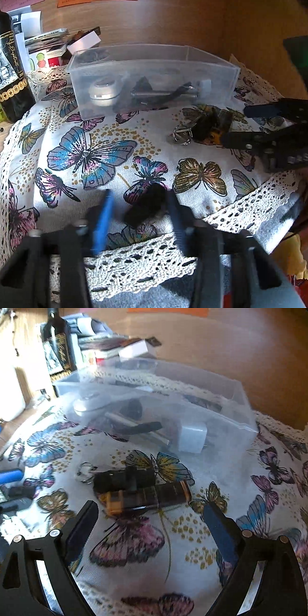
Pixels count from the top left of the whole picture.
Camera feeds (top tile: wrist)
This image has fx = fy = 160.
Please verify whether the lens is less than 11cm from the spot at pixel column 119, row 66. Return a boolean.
false
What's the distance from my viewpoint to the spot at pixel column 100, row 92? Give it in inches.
6.6in
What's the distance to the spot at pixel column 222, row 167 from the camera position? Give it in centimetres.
15.3cm
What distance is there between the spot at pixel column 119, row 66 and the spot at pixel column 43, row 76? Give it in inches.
7.9in
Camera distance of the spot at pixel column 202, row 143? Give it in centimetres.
17.5cm
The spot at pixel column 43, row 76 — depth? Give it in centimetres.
22.2cm
